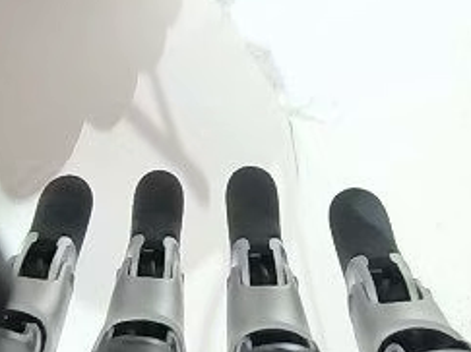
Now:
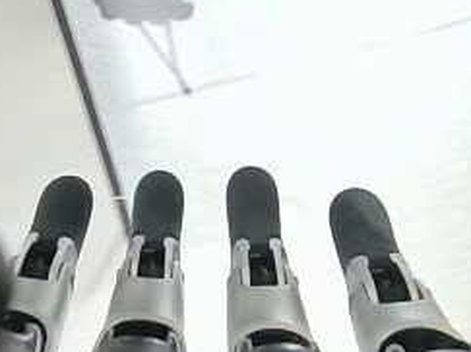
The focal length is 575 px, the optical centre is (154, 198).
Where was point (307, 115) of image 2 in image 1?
out of view
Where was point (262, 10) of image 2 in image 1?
out of view
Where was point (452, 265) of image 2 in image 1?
out of view
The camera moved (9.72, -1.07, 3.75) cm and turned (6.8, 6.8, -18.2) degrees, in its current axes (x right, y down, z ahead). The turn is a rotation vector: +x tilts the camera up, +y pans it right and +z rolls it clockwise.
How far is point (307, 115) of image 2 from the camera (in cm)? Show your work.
Same point in image 1: out of view, so can't triangulate
Depth by eye ~ 54.3 cm
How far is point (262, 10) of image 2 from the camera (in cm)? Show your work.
Same point in image 1: out of view, so can't triangulate
Depth by eye ~ 52.0 cm
